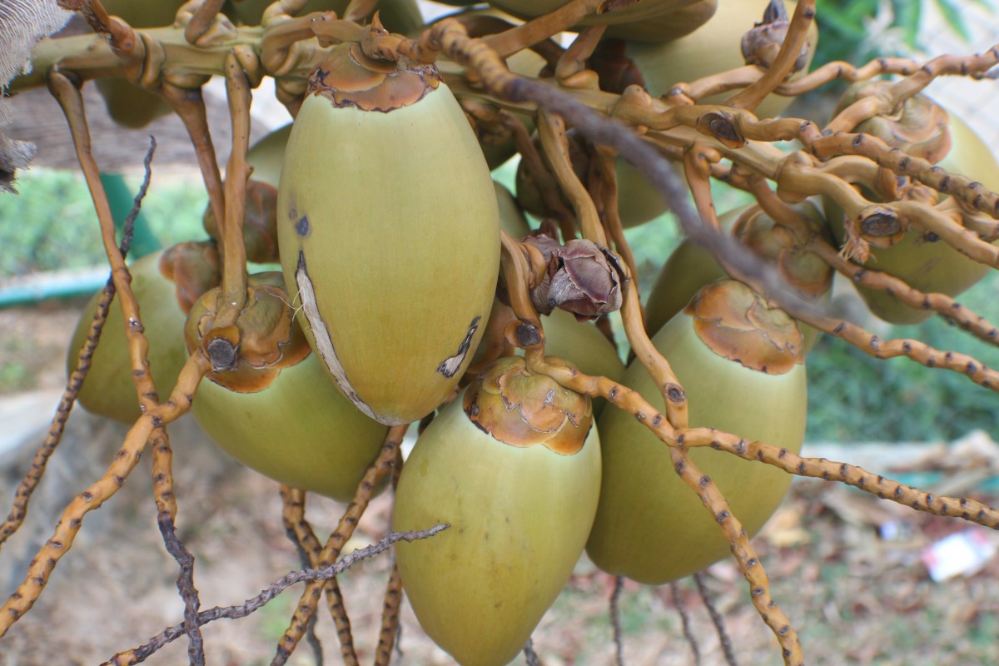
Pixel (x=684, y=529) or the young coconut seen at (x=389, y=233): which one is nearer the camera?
The young coconut seen at (x=389, y=233)

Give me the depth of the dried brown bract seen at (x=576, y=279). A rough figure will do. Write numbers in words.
Eight hundred thirty-three millimetres

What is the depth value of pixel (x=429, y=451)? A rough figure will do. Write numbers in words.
Eight hundred seventy-eight millimetres

